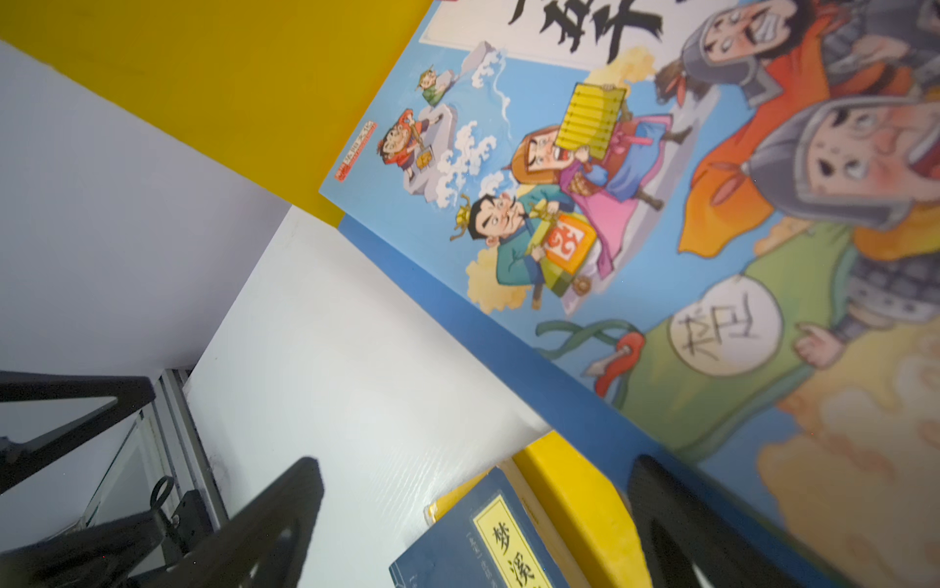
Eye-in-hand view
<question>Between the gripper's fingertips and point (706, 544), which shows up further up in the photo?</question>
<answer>the gripper's fingertips</answer>
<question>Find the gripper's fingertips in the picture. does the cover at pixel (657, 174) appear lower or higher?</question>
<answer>higher</answer>
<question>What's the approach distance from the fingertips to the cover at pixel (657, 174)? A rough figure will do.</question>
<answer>0.04m</answer>
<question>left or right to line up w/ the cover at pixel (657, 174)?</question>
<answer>right</answer>
